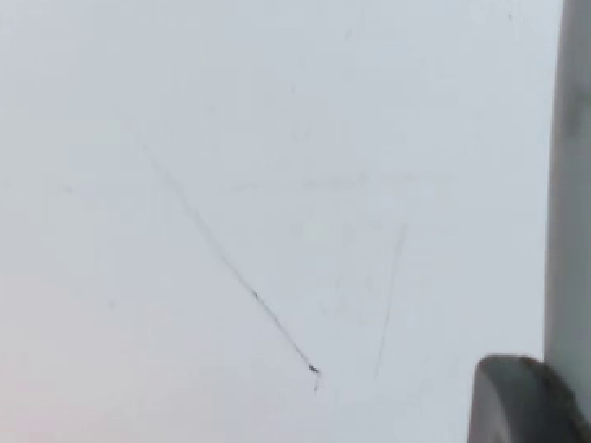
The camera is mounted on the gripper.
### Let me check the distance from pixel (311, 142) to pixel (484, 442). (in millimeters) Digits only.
196

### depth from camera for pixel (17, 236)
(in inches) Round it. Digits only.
10

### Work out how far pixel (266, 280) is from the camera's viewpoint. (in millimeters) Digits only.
304

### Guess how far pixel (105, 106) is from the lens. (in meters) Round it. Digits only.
0.26

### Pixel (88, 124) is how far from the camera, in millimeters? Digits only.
264

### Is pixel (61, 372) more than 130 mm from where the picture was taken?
Yes

